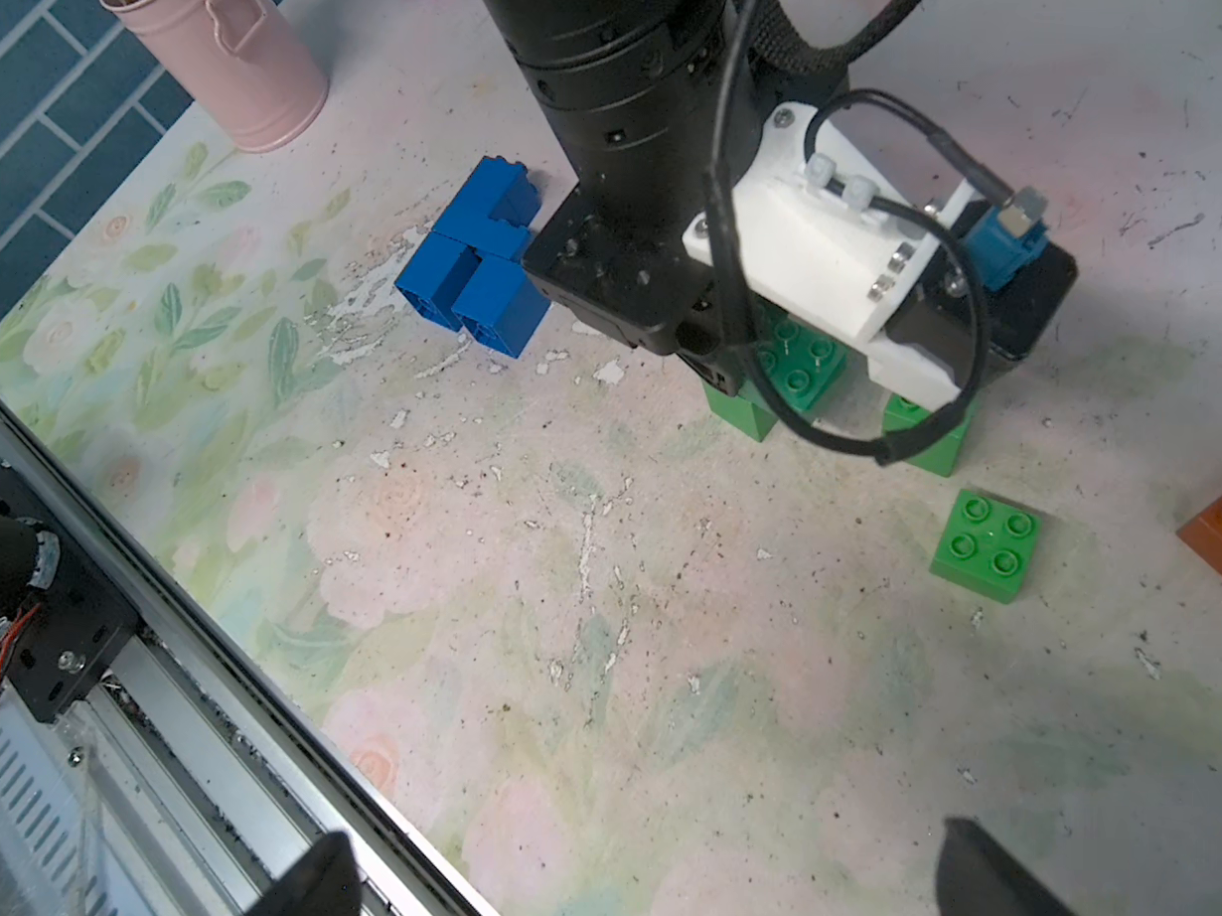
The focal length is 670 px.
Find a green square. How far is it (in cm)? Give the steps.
Location: (982, 558)
Opposite edges: (970, 588), (1003, 503)
Apparent size = √((1003 - 970)² + (588 - 503)²) = 91 px
Real size ≈ 3.5 cm
Depth = focal length · real size / apparent size = 670 · 3.5 / 91 = 25.8 cm
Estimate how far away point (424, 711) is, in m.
0.326
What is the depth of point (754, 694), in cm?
28.5
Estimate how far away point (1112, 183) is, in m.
0.323
